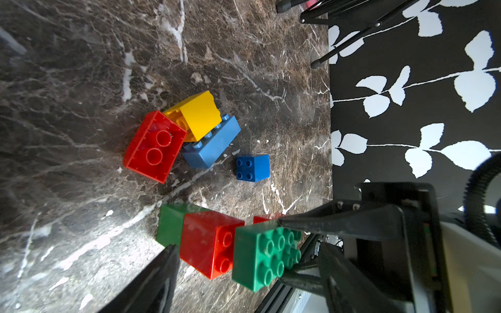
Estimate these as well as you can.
If the small blue brick at 253,167 were turned to face the red brick at 154,145, would it be facing to the right or left in the photo?
left
Suppose a half-photo thumbnail must include the red brick at 154,145. Which half, right or left, should it show?
left
Were the yellow brick at 199,114 dragged directly toward the gripper, would it drift right or left in this view?
right
Moving at the same steady speed straight from the camera, which could the gripper reach last, the small blue brick at 253,167 or the green brick at 169,224?
the small blue brick
